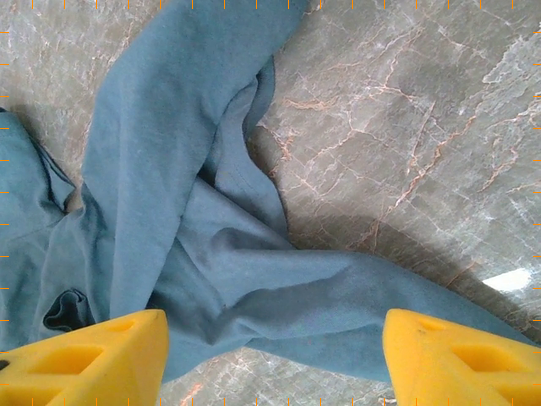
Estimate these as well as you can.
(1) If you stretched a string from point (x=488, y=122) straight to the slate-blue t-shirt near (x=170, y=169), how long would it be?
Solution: about 165 mm
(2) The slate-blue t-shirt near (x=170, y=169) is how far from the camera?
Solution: about 194 mm
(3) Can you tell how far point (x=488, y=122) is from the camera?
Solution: about 147 mm
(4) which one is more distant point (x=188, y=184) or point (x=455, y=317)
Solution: point (x=188, y=184)
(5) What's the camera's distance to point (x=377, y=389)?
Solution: about 210 mm
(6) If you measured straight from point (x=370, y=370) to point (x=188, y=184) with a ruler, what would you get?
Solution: about 149 mm
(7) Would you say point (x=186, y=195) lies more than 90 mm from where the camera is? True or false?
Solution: true
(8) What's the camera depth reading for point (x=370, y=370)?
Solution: about 182 mm
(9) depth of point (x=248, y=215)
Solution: about 198 mm
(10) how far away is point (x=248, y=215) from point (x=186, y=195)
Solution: about 40 mm
